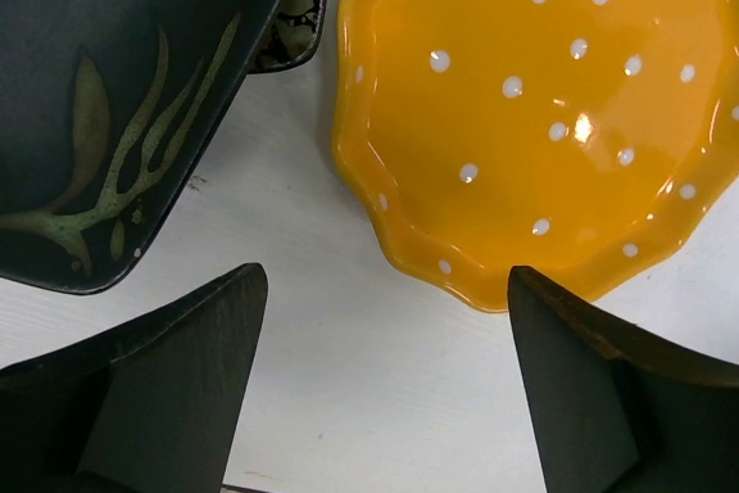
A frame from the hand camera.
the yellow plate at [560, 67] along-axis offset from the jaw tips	9.2 centimetres.
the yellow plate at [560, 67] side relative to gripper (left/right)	Right.
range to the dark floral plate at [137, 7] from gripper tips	9.8 centimetres.
